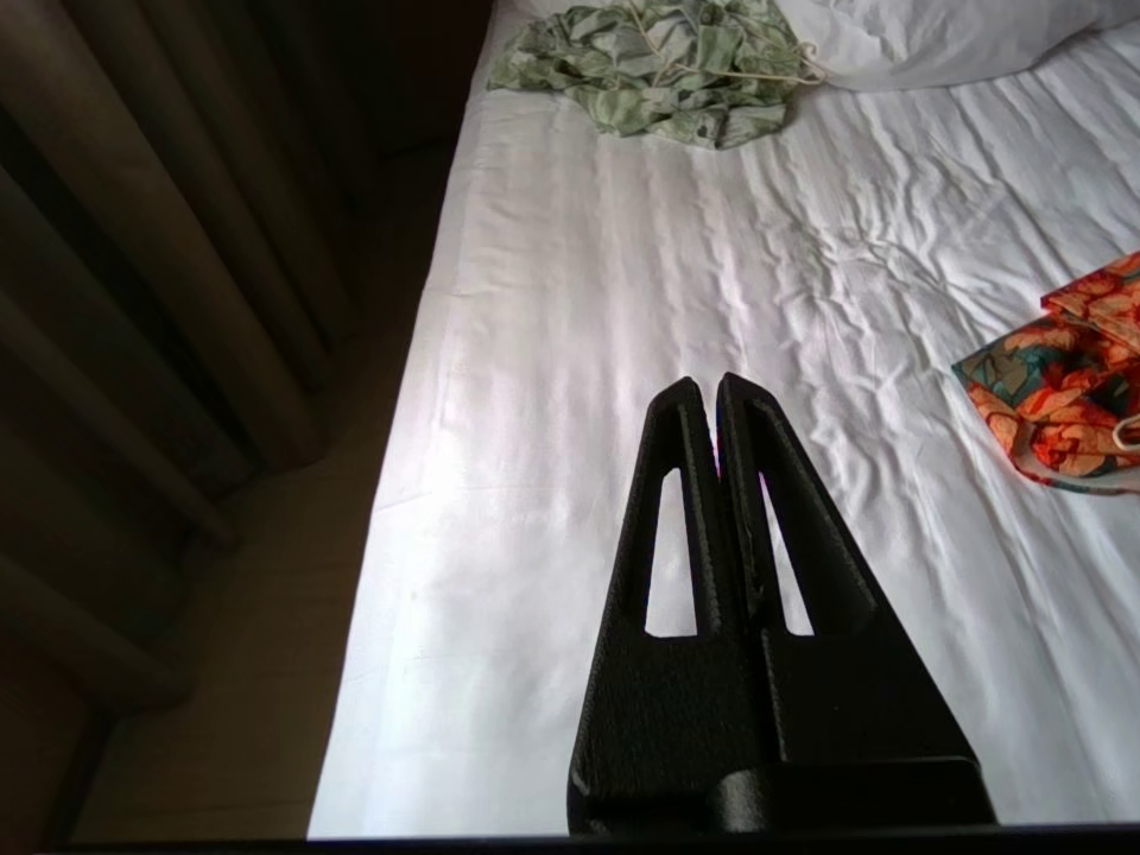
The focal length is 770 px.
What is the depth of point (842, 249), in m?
0.88
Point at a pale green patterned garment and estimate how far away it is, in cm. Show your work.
Pixel: (580, 55)
Edge pixels: (491, 74), (804, 74)
Apparent size = 804 - 491 = 313 px
Actual size ~ 47.4 cm
Depth = focal length * actual size / apparent size = 770 * 47.4 / 313 = 116.6 cm
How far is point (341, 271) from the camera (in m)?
1.67
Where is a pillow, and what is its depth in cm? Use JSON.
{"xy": [892, 43], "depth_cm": 102.8}
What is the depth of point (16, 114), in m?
0.80
